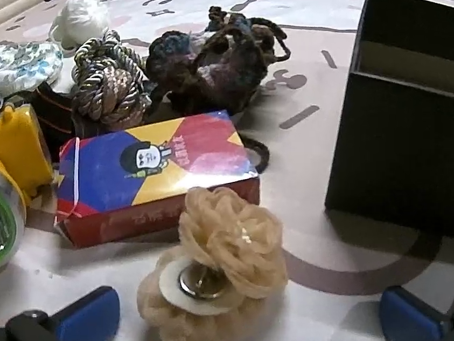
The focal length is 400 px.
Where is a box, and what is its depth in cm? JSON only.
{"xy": [124, 184], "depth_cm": 17.3}
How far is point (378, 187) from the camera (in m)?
0.172
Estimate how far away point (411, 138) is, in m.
0.150
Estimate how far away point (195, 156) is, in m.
0.187
